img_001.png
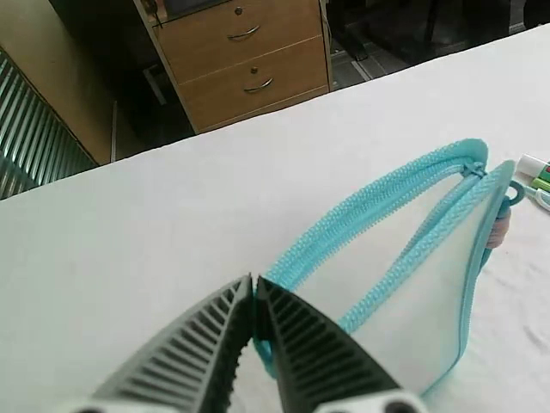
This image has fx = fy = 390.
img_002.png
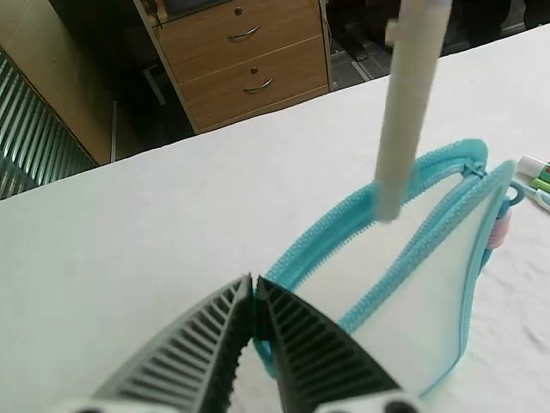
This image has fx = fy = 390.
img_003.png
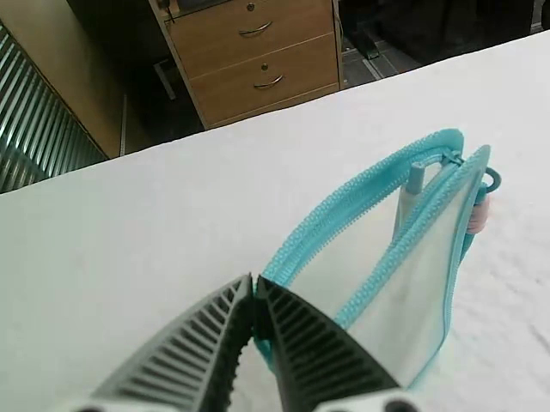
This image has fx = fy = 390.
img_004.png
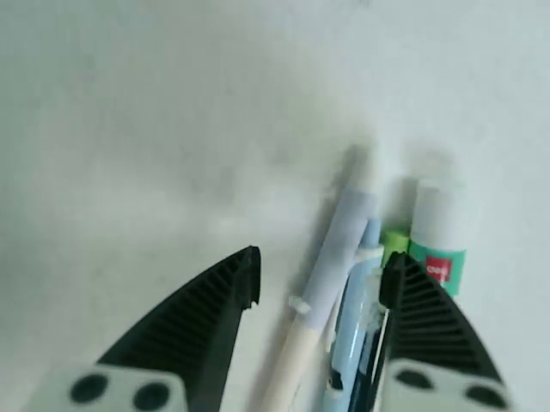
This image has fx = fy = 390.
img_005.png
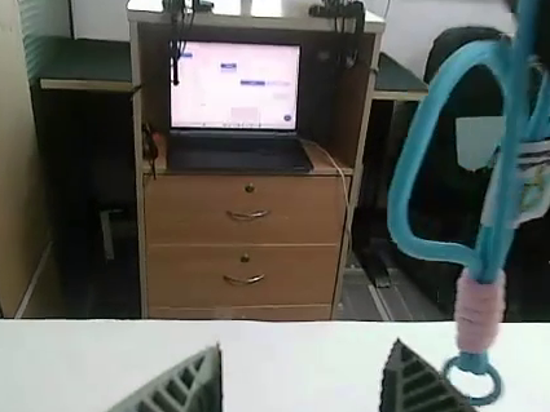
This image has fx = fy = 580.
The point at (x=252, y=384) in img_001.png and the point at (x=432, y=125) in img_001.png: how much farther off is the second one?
0.170 m.
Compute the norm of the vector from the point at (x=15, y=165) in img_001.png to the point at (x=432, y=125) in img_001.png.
1.079 m.
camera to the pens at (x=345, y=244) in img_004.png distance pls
0.197 m.
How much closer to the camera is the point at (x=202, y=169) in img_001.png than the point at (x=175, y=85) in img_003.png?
2.057 m.
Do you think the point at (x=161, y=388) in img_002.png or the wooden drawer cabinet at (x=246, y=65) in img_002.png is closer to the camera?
The point at (x=161, y=388) in img_002.png.
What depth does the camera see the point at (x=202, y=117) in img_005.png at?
1.866 m.
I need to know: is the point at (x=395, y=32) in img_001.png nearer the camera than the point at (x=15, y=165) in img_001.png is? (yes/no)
No.
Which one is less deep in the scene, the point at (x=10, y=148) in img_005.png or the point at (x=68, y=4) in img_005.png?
The point at (x=10, y=148) in img_005.png.
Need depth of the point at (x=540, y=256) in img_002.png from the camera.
0.382 m.
